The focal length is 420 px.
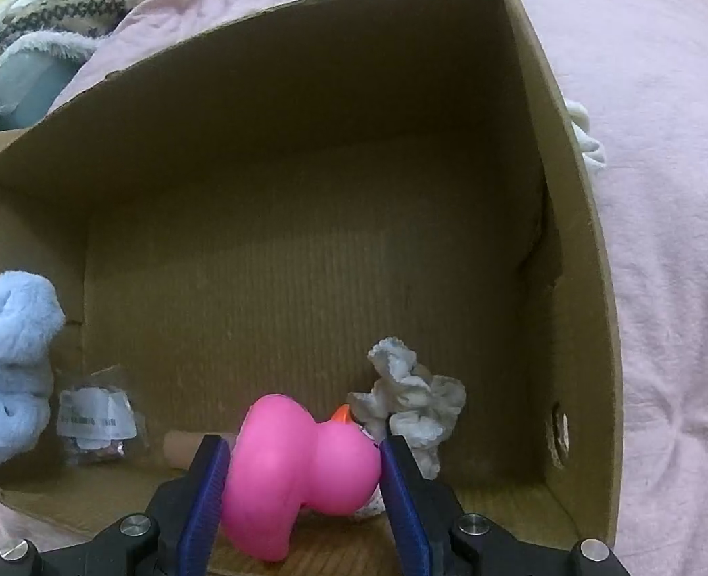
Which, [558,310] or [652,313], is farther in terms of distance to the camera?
[652,313]

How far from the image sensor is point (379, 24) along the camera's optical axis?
5.24 inches

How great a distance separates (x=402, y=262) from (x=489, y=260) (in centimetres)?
4.2

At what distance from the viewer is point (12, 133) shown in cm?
18.8

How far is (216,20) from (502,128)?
2.027 feet

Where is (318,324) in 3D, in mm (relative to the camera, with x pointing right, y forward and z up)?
(-17, 204, -18)

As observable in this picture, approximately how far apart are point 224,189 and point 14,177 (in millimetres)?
133

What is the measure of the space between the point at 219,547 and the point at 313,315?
4.74 inches

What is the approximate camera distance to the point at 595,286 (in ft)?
0.30

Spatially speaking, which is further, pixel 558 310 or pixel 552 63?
pixel 552 63

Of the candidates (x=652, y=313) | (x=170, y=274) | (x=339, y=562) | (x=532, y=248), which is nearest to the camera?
(x=339, y=562)

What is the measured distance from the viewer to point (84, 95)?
0.14 meters

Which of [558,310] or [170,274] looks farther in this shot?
[170,274]

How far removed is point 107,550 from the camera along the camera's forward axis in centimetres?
5.7

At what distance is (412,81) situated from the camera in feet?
0.55

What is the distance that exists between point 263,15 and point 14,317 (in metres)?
0.15

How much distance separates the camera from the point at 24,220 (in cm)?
20.0

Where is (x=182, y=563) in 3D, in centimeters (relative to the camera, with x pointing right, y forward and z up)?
(-3.1, 6.1, -5.1)

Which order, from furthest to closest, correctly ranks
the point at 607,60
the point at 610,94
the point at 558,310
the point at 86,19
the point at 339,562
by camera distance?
the point at 86,19 > the point at 607,60 > the point at 610,94 > the point at 558,310 > the point at 339,562

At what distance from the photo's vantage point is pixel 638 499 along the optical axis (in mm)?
135

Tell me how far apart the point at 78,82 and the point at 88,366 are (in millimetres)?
464

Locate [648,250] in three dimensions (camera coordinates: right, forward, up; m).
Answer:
(0.172, 0.198, 0.028)

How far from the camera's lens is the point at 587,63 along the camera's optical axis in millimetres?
298
